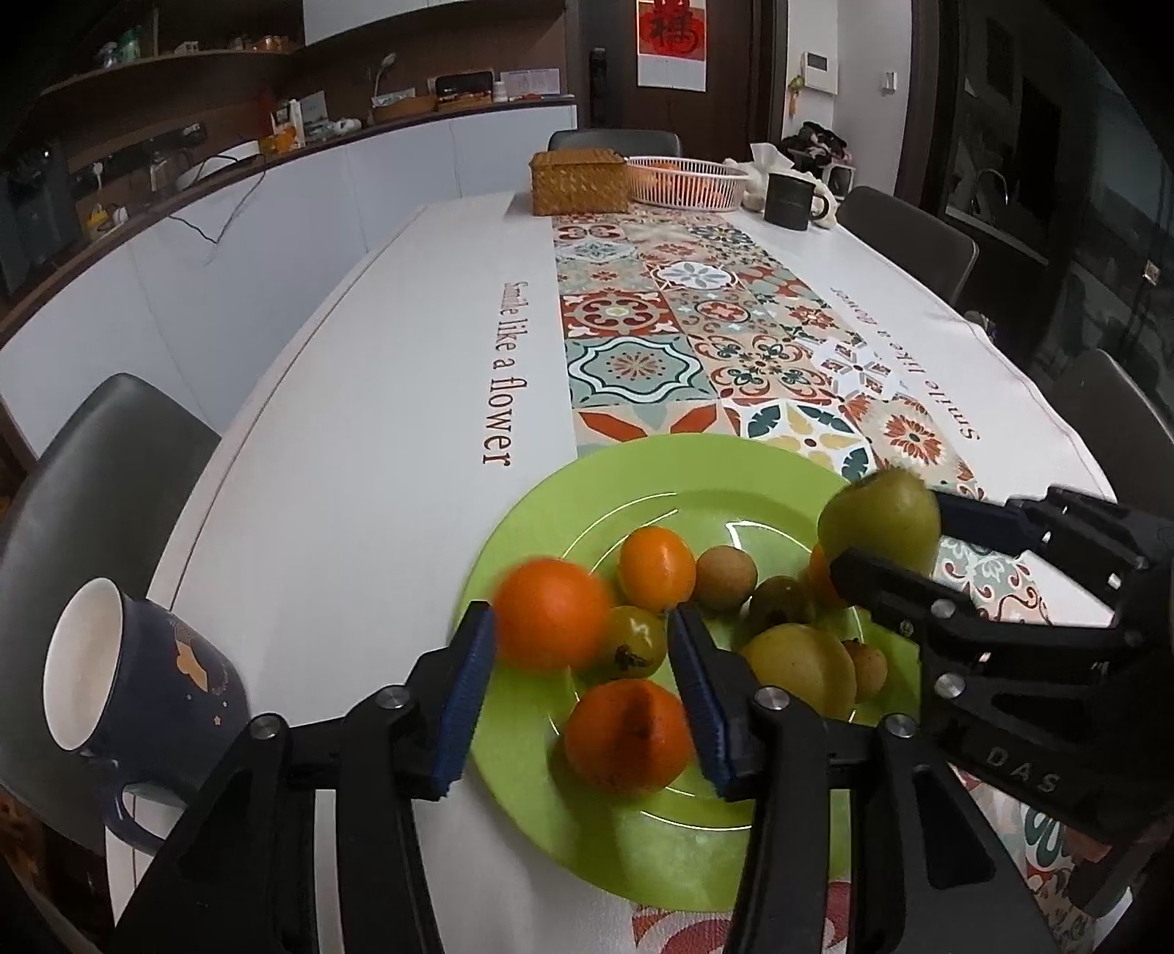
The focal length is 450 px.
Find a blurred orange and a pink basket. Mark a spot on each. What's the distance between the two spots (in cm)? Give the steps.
Blurred orange: at (550, 613), depth ≈ 14.2 cm
Pink basket: at (686, 180), depth ≈ 61.6 cm
Gap across the image ≈ 61.2 cm
Depth gap = 61.6 − 14.2 = 47.4 cm
Total distance = √(gap across the image² + depth gap²) = √(61.2² + 47.4²) = 77.4 cm
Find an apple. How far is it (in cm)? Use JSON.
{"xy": [877, 521], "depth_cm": 12.5}
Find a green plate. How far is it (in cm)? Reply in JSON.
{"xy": [646, 484], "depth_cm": 22.2}
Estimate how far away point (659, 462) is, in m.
0.23
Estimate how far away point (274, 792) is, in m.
0.04
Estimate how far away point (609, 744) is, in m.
0.12
